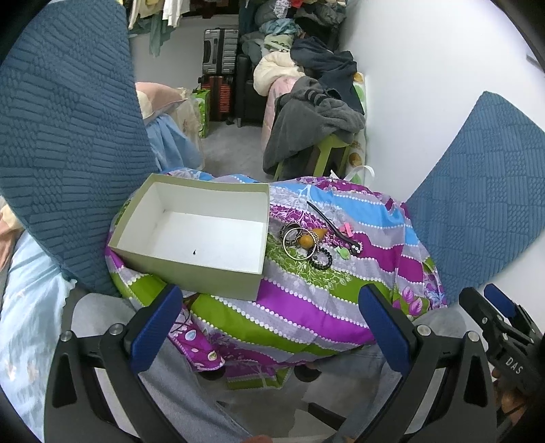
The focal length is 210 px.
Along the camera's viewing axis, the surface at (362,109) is 0.86 m out.
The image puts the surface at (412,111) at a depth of 0.56 m.
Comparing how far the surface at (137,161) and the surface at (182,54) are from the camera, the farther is the surface at (182,54).
